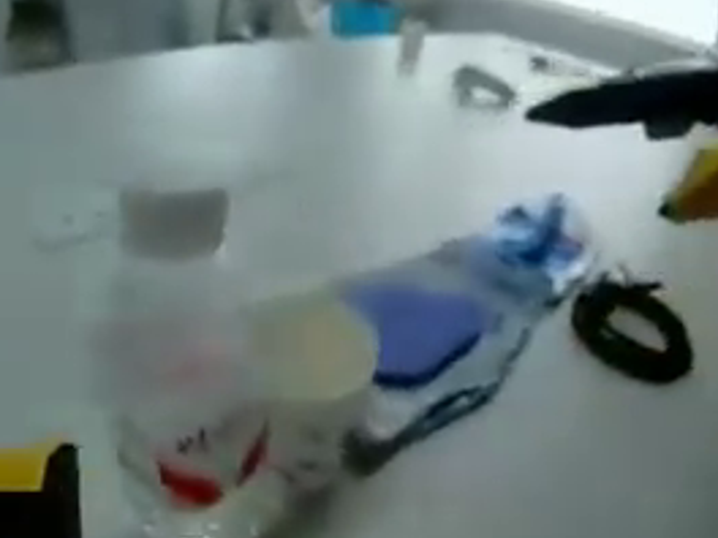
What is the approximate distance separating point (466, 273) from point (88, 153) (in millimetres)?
434

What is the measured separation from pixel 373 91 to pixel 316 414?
827 mm

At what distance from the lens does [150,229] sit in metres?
0.151

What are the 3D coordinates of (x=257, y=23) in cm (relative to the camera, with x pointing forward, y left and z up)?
(180.5, 35.4, 82.4)

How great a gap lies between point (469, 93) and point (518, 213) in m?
0.560

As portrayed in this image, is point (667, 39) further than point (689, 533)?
Yes

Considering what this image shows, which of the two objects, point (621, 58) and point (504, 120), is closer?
point (504, 120)

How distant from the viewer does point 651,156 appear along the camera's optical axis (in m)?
0.879

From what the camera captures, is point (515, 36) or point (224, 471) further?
point (515, 36)

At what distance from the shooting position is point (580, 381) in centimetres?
37.4

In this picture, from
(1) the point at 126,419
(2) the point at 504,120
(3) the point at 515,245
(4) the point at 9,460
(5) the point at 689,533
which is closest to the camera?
(4) the point at 9,460

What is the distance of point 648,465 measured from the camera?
1.009 ft

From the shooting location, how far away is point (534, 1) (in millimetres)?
2291

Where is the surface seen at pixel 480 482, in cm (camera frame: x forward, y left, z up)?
(29.5, -6.4, -11.8)

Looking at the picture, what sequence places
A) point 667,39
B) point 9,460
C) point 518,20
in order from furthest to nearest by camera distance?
point 518,20, point 667,39, point 9,460

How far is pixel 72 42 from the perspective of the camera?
1.322m

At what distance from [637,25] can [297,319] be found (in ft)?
7.770

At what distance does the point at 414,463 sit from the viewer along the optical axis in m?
0.304

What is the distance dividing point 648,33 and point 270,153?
2063mm

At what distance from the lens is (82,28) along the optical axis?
1.336 meters

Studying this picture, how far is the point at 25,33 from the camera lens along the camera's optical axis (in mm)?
3144

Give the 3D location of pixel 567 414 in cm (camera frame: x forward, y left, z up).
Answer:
(34.5, -13.1, -9.6)

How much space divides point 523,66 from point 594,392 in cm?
126.3
